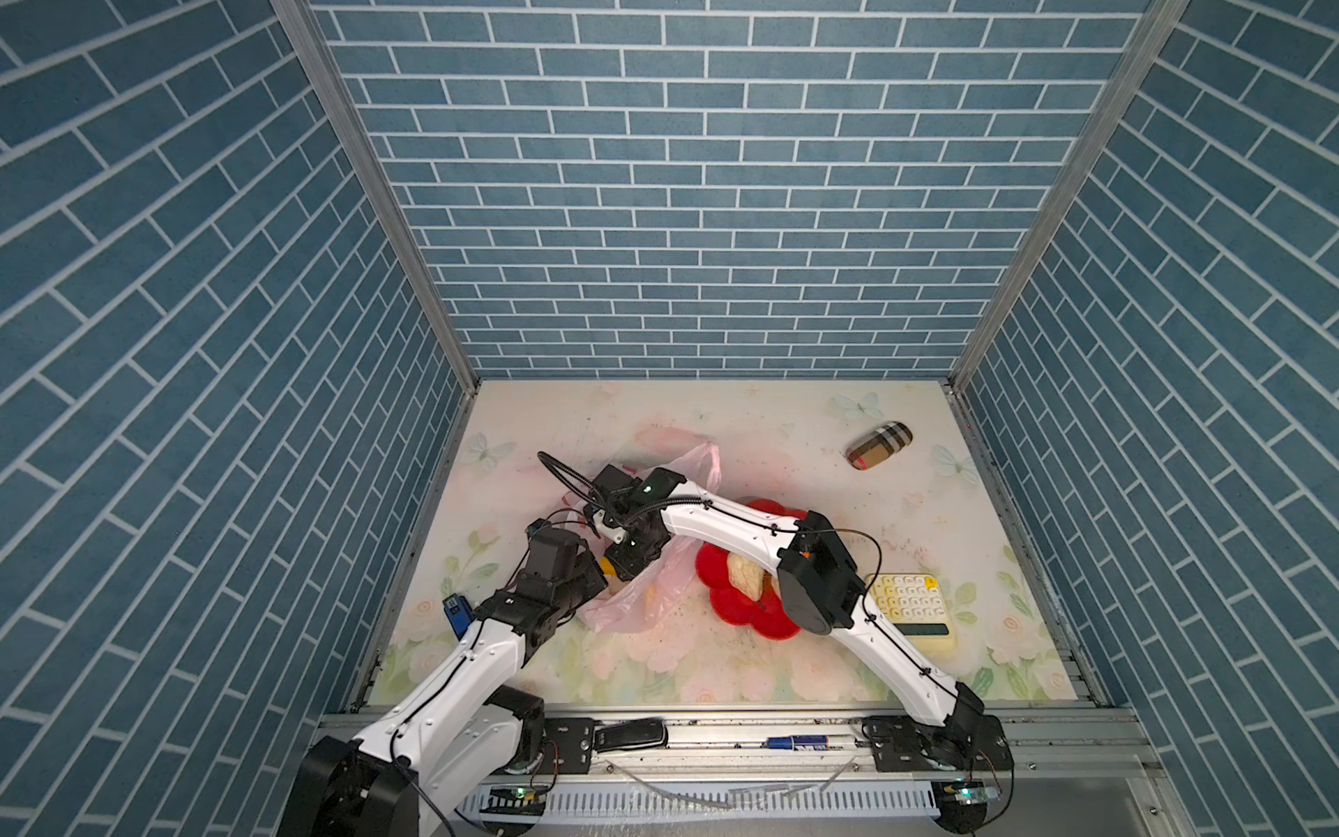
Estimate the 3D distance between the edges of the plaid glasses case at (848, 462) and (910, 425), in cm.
17.3
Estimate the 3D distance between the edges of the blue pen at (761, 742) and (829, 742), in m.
0.098
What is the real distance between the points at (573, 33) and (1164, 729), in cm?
131.0
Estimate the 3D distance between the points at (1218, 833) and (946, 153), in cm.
103.9
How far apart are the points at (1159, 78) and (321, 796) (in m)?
1.295
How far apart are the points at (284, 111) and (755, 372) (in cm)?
95.3
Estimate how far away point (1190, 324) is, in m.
0.686
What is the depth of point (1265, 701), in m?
0.609
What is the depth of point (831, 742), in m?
0.748
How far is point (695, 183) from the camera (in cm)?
90.6
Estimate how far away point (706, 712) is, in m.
0.795
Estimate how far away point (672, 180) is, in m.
0.901
